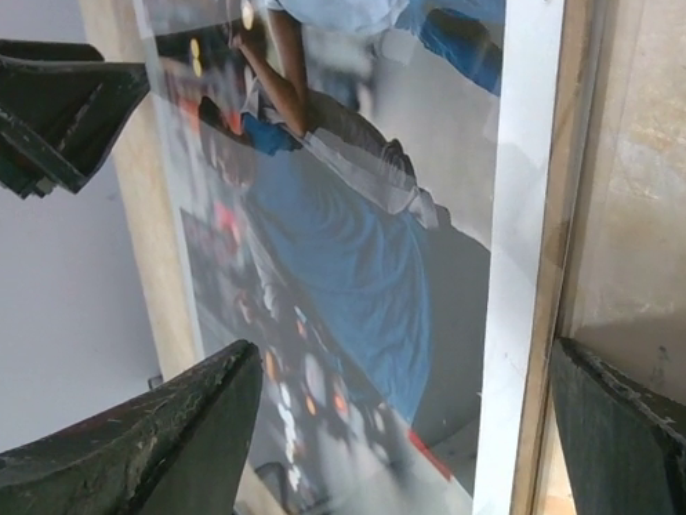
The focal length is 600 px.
Q1. When you look at this photo, can you tell me which of the two, point (660, 483) or point (119, 373), is positioned farther away from the camera that took it?
[A] point (660, 483)
[B] point (119, 373)
A1. [B]

Q2. How far is point (196, 163) from where the picture was taken?
[A] 59.8 cm
[B] 33.6 cm
A2. [B]

Q3. Which is closest to the camera between point (264, 312) and point (679, 73)?
[A] point (679, 73)
[B] point (264, 312)
A3. [A]

Q4. Checking: how far is point (403, 318) from my camera right now?
[A] 32.5 cm
[B] 20.1 cm
A4. [B]

Q5. Give me the range from the camera to point (278, 68).
[A] 6.2 cm
[B] 9.5 cm
[C] 22.6 cm
[D] 14.7 cm
A5. [C]

